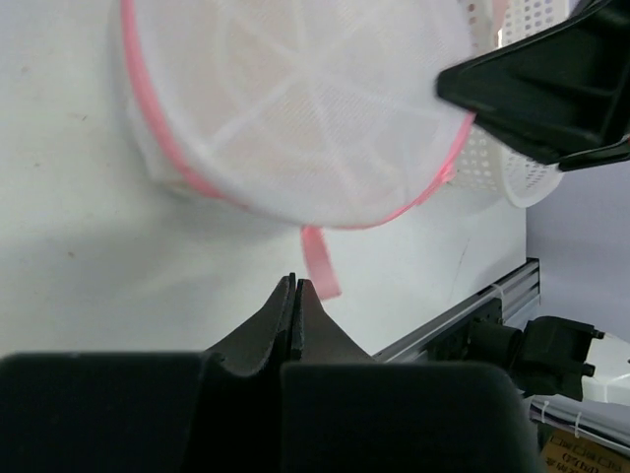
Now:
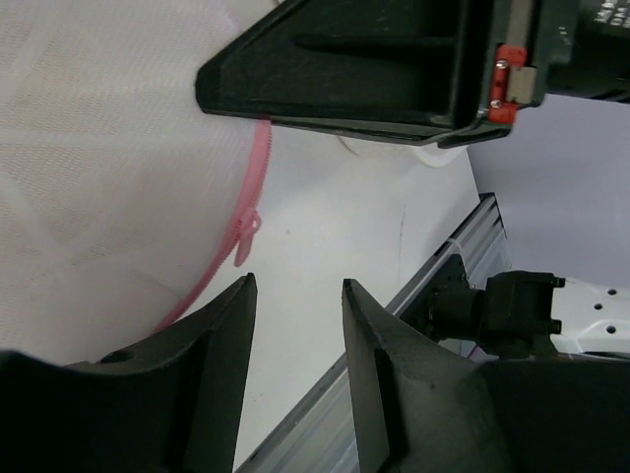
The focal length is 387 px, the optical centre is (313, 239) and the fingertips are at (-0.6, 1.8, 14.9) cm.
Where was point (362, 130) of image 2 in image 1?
[527, 137]
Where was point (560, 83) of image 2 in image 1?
out of view
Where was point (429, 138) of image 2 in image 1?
[567, 155]
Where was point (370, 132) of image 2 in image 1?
[530, 140]
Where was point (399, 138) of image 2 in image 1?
[543, 150]
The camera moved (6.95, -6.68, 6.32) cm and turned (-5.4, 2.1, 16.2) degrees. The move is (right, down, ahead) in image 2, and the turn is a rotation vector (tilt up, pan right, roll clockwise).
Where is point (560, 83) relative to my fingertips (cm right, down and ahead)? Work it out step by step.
Same point in image 1: out of view, so can't triangulate
Depth ≈ 13.0 cm
Right of the camera = (x - centre x) · depth / focal length = (560 - 313) · 13.0 / 387 = 8.3 cm
Down from the camera = (y - centre y) · depth / focal length = (83 - 239) · 13.0 / 387 = -5.2 cm
From the fingertips = (right, down, depth) - fingertips = (8.3, -5.2, 13.0) - (-0.6, 1.8, 14.9) = (8.9, -7.0, -1.9) cm
Between the fingers? no
